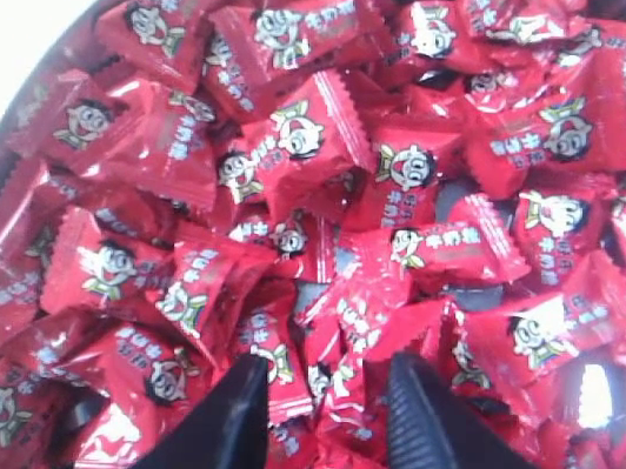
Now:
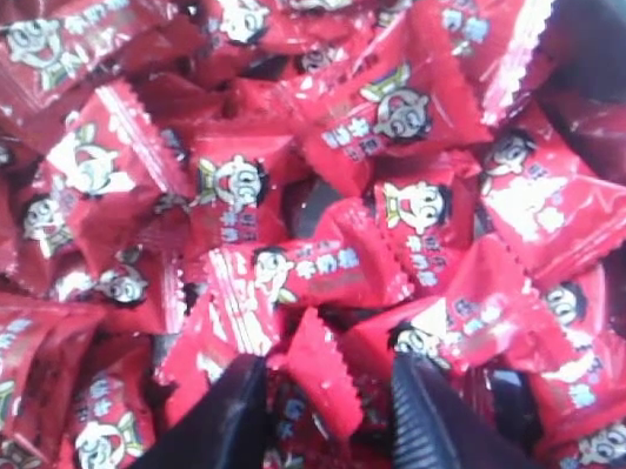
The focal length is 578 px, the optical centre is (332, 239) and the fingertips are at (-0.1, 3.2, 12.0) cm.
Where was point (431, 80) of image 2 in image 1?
[599, 113]
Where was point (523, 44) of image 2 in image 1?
out of view
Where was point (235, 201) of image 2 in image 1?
[404, 183]
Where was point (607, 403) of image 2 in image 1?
out of view
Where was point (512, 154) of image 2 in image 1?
out of view
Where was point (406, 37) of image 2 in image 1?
[588, 75]
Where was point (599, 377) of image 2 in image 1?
out of view
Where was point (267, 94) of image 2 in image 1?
[445, 102]
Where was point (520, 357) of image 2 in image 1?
[621, 353]
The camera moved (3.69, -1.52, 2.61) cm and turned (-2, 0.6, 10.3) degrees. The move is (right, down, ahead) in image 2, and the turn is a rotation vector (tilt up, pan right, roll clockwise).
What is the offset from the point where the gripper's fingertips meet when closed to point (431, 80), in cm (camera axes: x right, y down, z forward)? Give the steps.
In image 1: (599, 113)
Lens distortion: small
With the camera's turn undone = (599, 113) rotated by (2, -0.6, -10.3) degrees = (566, 47)
Shift in x = 566 - 431 = 135 px
Pixels from centre = 566 - 332 = 234 px
Depth = (focal length * move right - pixels from centre * move ahead) / shift = (578 * 3.69 - 234 * 2.61) / 135 = (2132.82 - 610.74) / 135 = 1522.08 / 135 = 11.3 cm
Right of the camera = (x - centre x) * depth / focal length = (431 - 332) * 11.3 / 578 = 1.9 cm
Down from the camera = (y - centre y) * depth / focal length = (80 - 239) * 11.3 / 578 = -3.1 cm
From the fingertips = (right, down, depth) - fingertips = (1.9, -3.1, 11.3) - (-0.1, 3.2, 12.0) = (2.0, -6.3, -0.7) cm
Would closing now pinch that exact spot? no
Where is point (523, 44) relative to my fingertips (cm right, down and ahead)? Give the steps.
In image 1: out of view, so can't triangulate
Estimated depth ~ 11.5 cm
Right of the camera = (x - centre x) * depth / focal length = (523 - 332) * 11.5 / 578 = 3.8 cm
Down from the camera = (y - centre y) * depth / focal length = (44 - 239) * 11.5 / 578 = -3.9 cm
From the fingertips = (right, down, depth) - fingertips = (3.8, -3.9, 11.5) - (-0.1, 3.2, 12.0) = (3.9, -7.1, -0.5) cm
Would closing now pinch that exact spot? no
